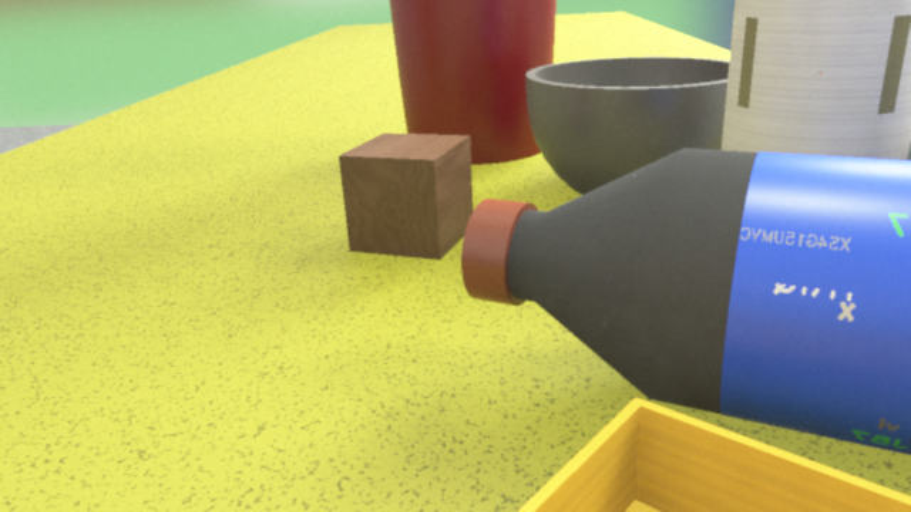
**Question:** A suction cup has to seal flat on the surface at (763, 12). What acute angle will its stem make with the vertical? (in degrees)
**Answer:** 90 deg

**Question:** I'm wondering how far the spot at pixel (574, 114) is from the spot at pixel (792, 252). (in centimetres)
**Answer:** 19 cm

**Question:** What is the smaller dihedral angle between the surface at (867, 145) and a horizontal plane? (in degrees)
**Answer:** 90 deg

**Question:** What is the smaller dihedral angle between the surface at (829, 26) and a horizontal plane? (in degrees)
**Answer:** 90 deg

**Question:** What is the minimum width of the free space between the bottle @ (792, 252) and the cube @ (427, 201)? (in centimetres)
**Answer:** 6 cm

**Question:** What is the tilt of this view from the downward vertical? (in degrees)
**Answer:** 68 deg

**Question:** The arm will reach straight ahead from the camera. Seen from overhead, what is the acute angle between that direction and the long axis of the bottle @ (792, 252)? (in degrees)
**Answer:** 62 deg

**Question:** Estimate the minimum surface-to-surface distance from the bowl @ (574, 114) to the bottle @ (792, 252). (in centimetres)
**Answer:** 11 cm

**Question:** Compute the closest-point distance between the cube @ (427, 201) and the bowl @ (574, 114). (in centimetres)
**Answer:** 5 cm

